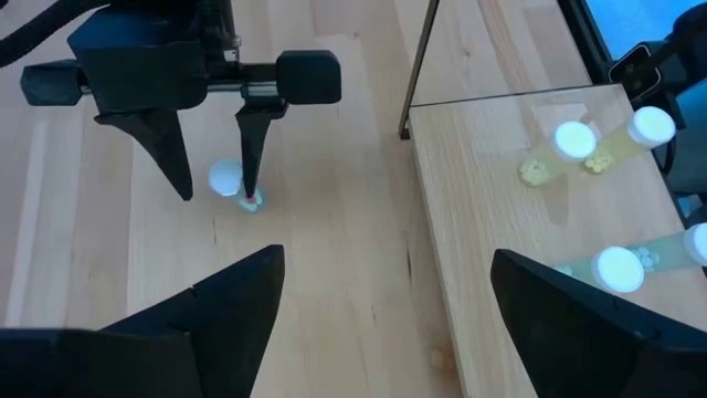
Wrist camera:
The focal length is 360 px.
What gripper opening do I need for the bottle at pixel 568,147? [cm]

2.3 centimeters or so.

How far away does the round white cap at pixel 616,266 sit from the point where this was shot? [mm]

Around 206 millimeters.

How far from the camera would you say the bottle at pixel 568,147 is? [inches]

I'd say 9.0 inches.

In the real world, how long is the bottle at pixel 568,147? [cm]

About 6.3 centimeters.

